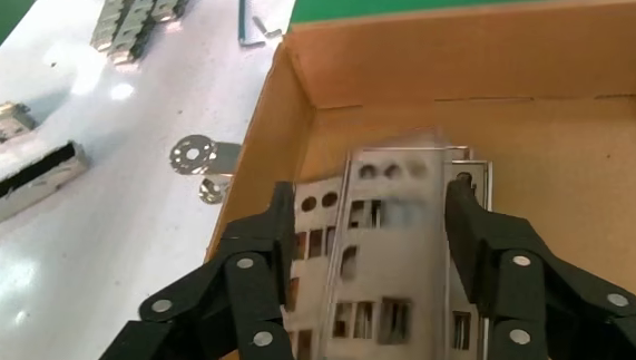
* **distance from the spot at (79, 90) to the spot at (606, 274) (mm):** 547
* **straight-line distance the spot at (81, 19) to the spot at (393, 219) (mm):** 599
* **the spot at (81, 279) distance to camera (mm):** 399
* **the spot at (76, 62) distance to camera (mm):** 587
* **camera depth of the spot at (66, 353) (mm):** 361
